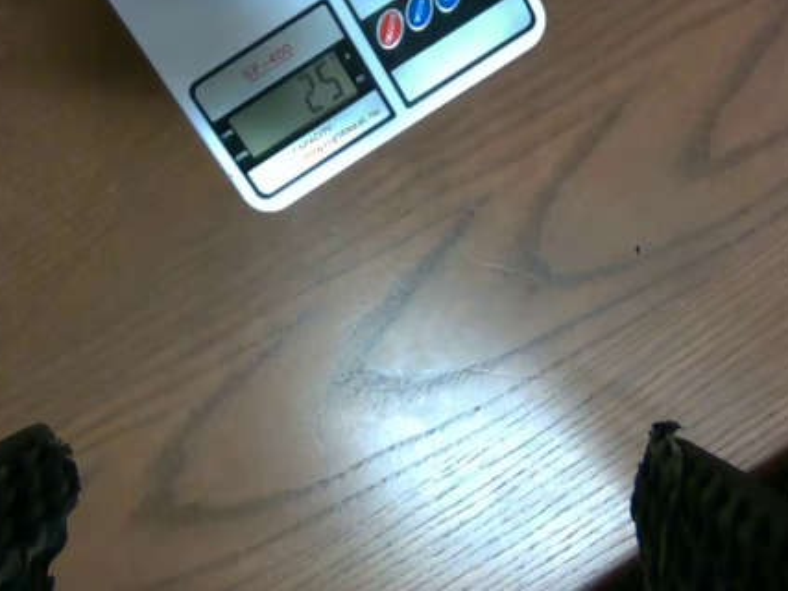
tool-frame planar end effector move to the scale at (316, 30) ... left 0.018 metres and up 0.049 metres
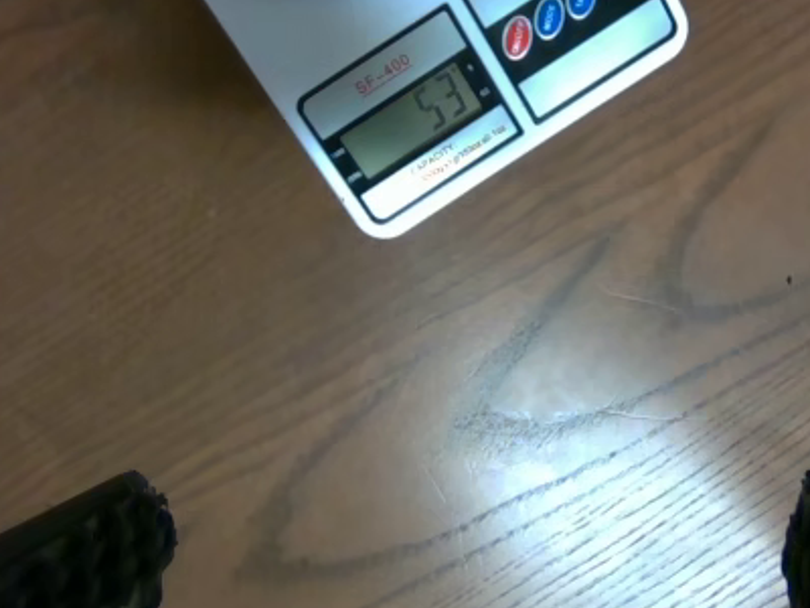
tool-frame planar end effector move to the display ... left 0.018 metres and up 0.025 metres
